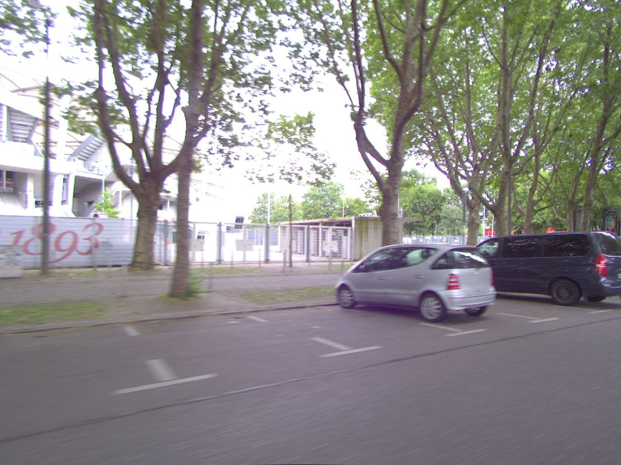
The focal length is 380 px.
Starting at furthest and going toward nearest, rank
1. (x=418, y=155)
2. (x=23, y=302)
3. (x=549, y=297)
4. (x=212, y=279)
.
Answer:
1. (x=418, y=155)
2. (x=212, y=279)
3. (x=549, y=297)
4. (x=23, y=302)

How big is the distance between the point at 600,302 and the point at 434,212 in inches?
2798

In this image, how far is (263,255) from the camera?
991 inches

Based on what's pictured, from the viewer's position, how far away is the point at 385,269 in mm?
8588

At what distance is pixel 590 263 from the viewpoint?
382 inches

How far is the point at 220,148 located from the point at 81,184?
74.9 m

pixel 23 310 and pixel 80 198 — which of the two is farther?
pixel 80 198

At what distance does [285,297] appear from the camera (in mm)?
10773

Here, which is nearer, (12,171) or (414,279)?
(414,279)

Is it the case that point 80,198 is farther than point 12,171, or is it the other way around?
point 80,198

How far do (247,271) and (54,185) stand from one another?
199ft

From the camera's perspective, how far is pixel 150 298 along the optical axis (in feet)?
31.6

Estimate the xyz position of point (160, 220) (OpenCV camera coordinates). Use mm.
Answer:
(-8857, -700, 22319)

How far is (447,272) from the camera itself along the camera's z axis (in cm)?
746

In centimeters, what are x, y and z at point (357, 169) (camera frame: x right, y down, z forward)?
(316, -406, 2567)

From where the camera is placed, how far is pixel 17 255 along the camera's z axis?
13.6 metres

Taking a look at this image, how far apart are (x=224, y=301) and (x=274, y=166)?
12.4 metres

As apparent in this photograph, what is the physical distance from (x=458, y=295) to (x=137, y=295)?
805cm

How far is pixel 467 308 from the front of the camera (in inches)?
339

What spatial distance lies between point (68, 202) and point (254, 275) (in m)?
65.0

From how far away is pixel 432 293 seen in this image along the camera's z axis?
25.0 ft

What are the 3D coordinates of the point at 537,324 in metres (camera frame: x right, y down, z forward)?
(4.23, 1.64, 7.19)

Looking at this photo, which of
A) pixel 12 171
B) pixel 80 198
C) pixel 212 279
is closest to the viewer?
pixel 212 279
